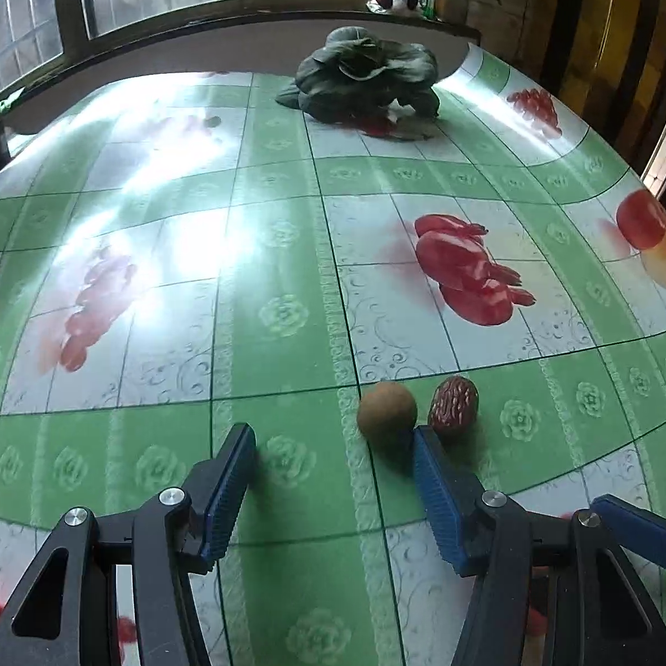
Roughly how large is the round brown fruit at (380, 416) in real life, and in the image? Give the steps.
True size ≈ 2.3 cm
Edges: (361, 432), (411, 393)
Size in pixels = √((411 - 361)² + (432 - 393)²) = 63 px
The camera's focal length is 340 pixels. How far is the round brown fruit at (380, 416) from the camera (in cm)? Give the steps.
Depth = focal length × true size / size in pixels = 340 × 2.3 / 63 = 12.4 cm
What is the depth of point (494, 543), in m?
0.061
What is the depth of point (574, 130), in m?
0.225
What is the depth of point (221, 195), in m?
0.215
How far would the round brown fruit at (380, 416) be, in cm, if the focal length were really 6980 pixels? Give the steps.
Depth = focal length × true size / size in pixels = 6980 × 2.3 / 63 = 254.8 cm
